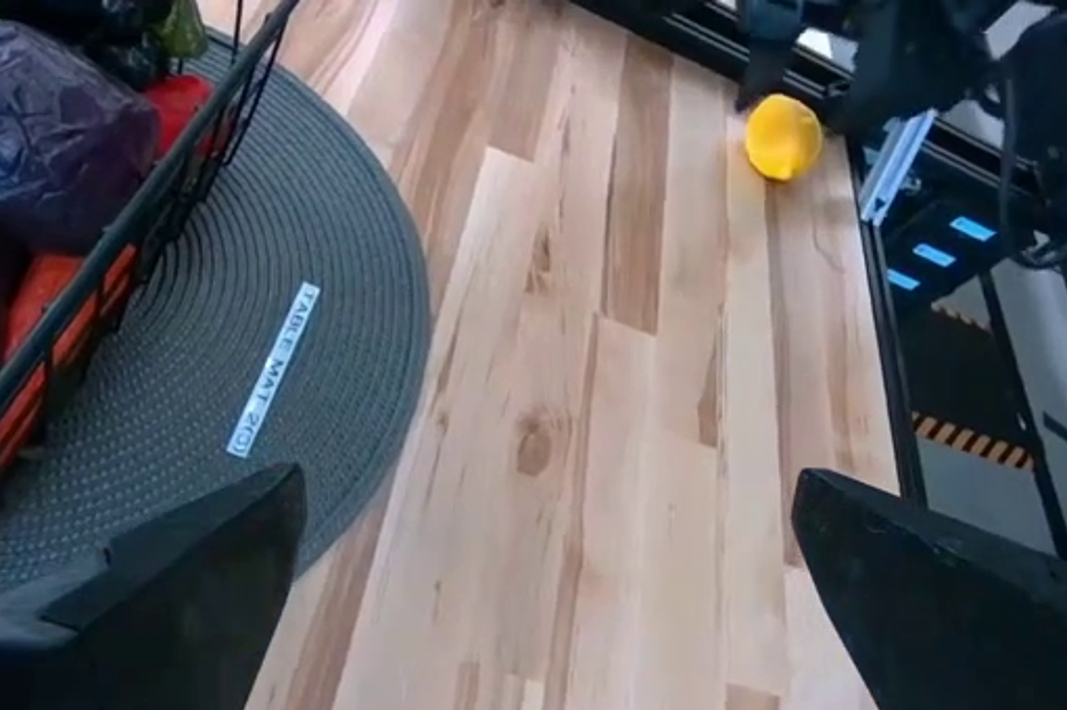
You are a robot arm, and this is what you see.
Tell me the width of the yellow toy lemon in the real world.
Around 5.9 centimeters, I'd say.

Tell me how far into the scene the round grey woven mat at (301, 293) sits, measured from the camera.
The camera is 33.9 centimeters from the round grey woven mat.

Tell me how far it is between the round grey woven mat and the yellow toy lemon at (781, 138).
38.7 centimeters

